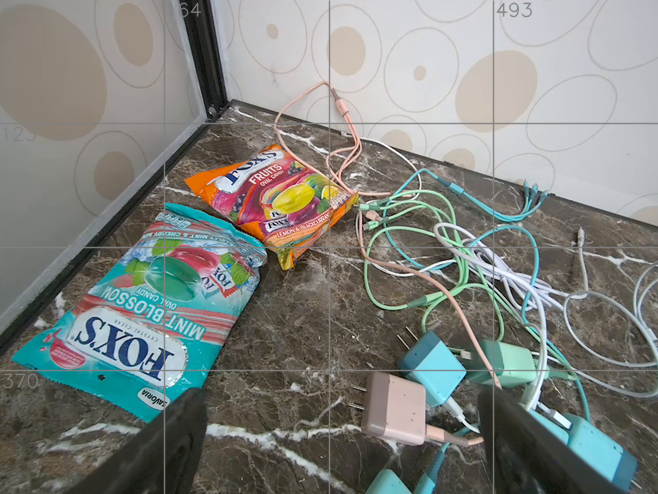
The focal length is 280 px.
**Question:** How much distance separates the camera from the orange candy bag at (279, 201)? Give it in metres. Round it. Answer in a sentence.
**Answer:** The distance between the camera and the orange candy bag at (279, 201) comes out to 0.31 m.

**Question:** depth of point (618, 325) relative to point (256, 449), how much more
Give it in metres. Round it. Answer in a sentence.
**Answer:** Point (618, 325) is more remote from the camera than point (256, 449) by 0.10 m.

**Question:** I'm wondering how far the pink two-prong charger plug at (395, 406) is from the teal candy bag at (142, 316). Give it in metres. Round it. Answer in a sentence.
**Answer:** Between the teal candy bag at (142, 316) and the pink two-prong charger plug at (395, 406), the distance is 0.21 m.

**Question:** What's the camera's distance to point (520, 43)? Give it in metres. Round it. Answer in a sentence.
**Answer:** Point (520, 43) sits 0.34 m from the camera.

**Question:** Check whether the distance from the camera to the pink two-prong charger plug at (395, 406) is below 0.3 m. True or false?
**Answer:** true

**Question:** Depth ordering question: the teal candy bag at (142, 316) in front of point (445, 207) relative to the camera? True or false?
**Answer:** true

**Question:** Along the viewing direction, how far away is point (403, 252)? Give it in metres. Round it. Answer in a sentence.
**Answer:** The range from the camera to point (403, 252) is 0.33 m.

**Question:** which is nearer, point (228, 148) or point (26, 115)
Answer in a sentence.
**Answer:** Measured from the camera, the closer of point (228, 148) and point (26, 115) is point (26, 115).

